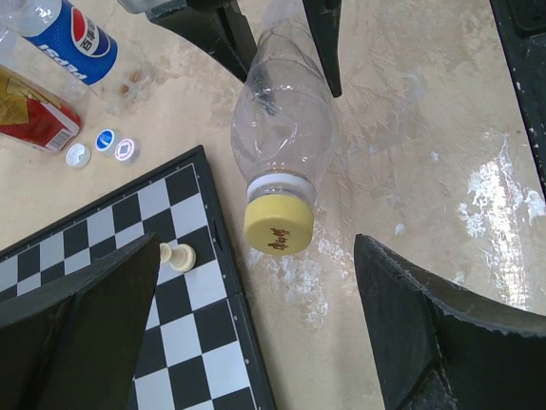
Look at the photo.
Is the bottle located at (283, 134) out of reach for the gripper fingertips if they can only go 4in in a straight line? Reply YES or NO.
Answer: NO
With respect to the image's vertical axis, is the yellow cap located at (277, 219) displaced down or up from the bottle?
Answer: down
